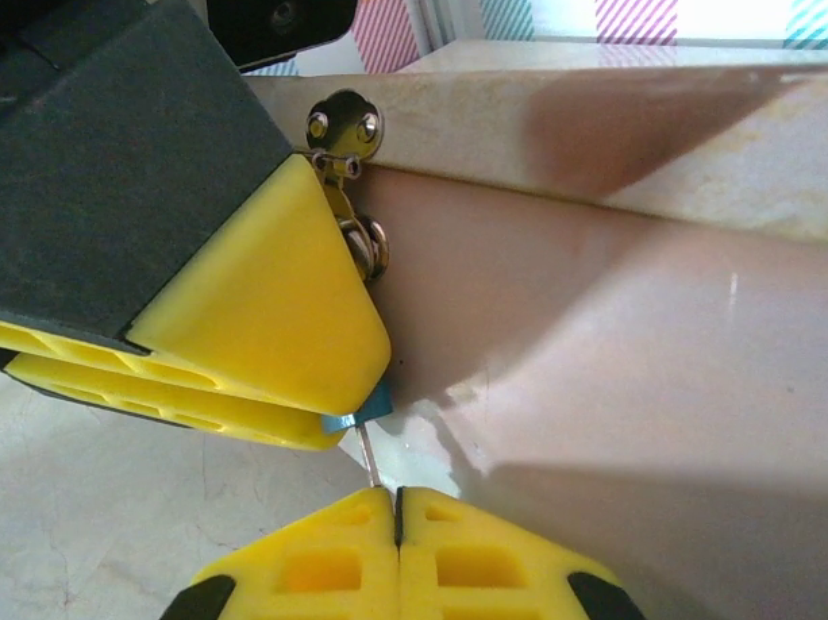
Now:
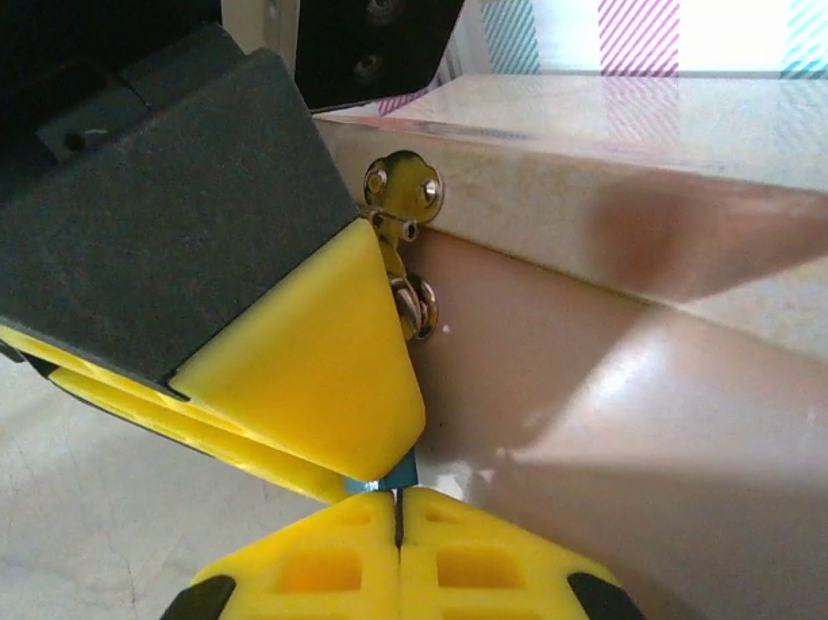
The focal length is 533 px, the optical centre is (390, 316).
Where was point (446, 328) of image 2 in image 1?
moved
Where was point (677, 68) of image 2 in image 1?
[675, 35]
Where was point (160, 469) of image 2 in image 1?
[107, 462]
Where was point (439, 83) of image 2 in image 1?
[431, 48]
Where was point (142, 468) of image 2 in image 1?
[91, 460]
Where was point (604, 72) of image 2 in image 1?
[599, 39]
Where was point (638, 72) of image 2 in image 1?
[634, 39]
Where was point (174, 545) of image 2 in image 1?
[112, 544]
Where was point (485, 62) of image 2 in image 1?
[478, 27]
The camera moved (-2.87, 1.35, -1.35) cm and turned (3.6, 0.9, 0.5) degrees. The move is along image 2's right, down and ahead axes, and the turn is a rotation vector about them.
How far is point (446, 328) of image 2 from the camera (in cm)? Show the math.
Same point in image 1: it moved, so can't triangulate
Estimated depth ≈ 9.6 cm
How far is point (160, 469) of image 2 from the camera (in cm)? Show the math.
Same point in image 1: (107, 462)
Lens distortion: small
Without the rotation = (107, 462) rotated by (-3.6, -0.9, -0.5) degrees = (92, 503)
Disparity in x = 92 - 160 = -68 px
Pixels from centre = 92 - 390 = -298 px
Depth = (focal length * move right - pixels from centre * move ahead) / disparity = (533 * (-2.87) - (-298) * (-1.35)) / (-68) = (-1529.71 - 402.3) / (-68) = -1932.01 / (-68) = 28.4 cm
